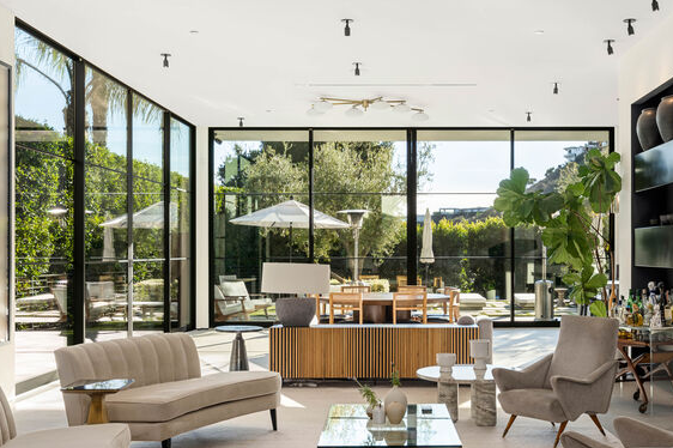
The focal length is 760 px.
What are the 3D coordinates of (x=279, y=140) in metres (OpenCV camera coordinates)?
(-0.90, -1.35, 12.72)

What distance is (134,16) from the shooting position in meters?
7.00

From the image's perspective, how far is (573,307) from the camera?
473 inches

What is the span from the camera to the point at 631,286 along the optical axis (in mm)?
8610

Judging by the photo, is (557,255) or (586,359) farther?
(557,255)

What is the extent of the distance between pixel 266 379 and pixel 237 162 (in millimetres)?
7560

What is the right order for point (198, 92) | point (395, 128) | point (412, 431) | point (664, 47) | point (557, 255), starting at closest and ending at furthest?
point (412, 431) < point (664, 47) < point (557, 255) < point (198, 92) < point (395, 128)

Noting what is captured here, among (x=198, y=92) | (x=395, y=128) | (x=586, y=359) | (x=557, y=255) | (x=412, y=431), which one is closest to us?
(x=412, y=431)

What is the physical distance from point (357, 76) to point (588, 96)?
3.11 m

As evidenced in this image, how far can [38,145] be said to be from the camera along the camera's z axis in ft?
24.1

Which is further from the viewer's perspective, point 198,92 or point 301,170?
point 301,170

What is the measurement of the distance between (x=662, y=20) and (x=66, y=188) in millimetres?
5877

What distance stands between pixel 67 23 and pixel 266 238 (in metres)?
5.87

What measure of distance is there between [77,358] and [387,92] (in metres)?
6.07

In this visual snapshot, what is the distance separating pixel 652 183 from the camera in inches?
292

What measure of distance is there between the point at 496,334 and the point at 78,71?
6914 mm

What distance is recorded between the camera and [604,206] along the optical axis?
7.93 metres

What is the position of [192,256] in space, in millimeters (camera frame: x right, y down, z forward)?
(-2288, 539, 12588)

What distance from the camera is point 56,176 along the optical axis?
25.1 feet

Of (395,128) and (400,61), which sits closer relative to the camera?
(400,61)

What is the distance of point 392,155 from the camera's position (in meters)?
12.5

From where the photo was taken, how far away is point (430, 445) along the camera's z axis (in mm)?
3947

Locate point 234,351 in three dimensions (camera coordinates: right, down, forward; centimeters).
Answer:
(-91, 115, 699)
